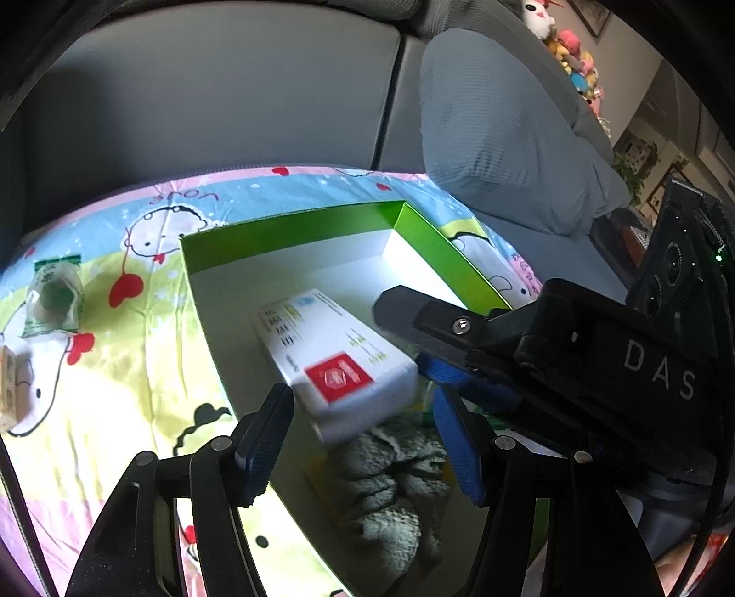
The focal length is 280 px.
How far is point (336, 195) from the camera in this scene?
1.217 ft

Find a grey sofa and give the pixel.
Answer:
[207, 92]

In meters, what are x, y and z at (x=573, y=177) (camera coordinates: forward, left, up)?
(0.530, -0.550, 0.362)

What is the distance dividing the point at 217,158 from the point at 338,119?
235mm

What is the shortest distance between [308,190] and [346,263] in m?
0.160

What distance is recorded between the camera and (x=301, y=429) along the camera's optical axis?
17.2cm

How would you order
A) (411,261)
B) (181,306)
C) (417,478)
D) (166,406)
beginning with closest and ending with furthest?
(417,478) → (166,406) → (181,306) → (411,261)

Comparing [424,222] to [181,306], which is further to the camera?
[424,222]

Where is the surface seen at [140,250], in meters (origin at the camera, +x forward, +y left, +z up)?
(0.227, 0.239, 0.068)

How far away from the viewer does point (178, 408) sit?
0.156m

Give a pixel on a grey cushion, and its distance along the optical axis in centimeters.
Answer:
(496, 138), 35.9 centimeters

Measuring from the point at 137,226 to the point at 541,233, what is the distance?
0.814 metres

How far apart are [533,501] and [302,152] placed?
0.558 metres

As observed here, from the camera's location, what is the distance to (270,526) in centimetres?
12.9

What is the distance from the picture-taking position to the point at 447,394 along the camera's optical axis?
0.104 meters

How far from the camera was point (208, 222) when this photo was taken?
0.902ft

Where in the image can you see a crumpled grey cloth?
[391, 496]

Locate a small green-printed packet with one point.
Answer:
(55,299)

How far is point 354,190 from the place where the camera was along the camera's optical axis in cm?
39.0

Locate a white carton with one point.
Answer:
(340,363)

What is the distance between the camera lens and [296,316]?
184 mm

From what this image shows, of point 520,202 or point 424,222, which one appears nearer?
point 424,222

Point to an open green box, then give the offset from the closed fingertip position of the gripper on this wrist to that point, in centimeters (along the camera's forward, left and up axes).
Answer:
(285,225), offset (6.8, 5.9, 10.1)
